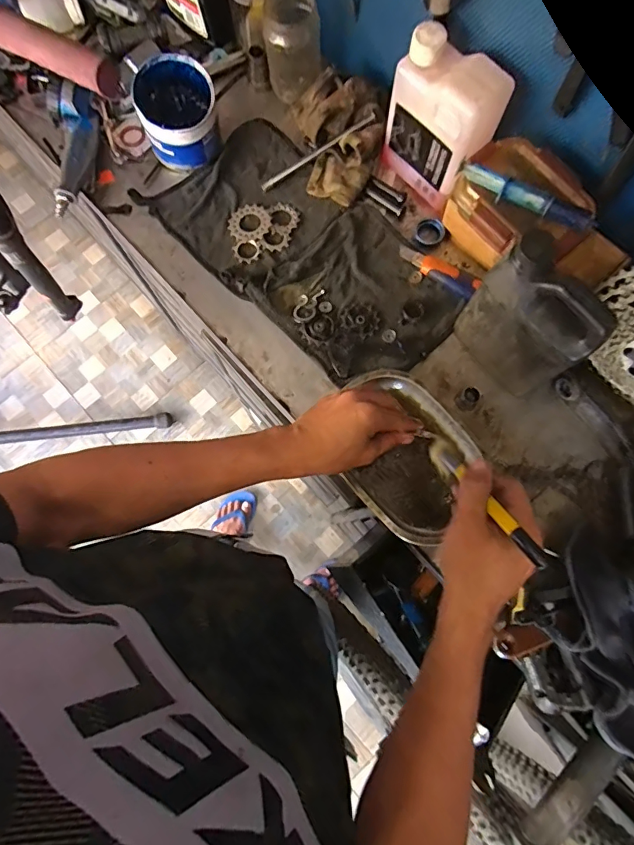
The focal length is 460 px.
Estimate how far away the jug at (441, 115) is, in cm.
56.8
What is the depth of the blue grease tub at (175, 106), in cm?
62.1
